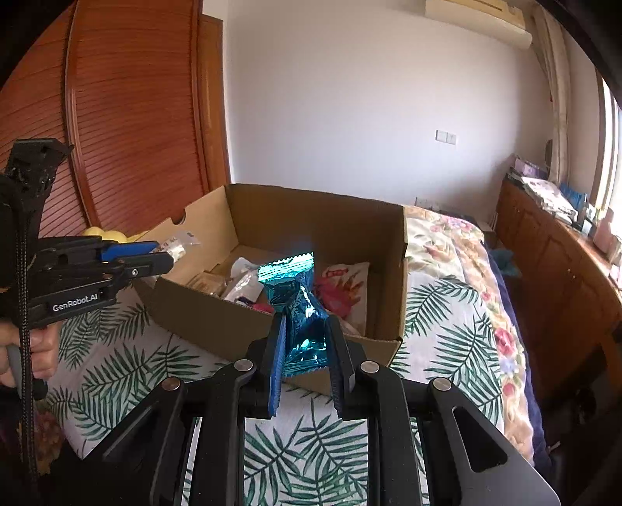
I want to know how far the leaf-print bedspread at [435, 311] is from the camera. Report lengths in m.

Around 0.307 meters.

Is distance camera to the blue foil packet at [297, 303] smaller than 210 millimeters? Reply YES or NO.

YES.

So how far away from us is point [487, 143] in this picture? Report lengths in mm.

Around 1324 millimeters.

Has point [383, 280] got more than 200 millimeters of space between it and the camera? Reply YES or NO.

YES.

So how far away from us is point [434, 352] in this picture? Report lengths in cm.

Around 25.4 centimeters.

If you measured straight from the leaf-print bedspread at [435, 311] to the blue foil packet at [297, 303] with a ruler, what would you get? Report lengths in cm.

Around 27.7 centimeters.

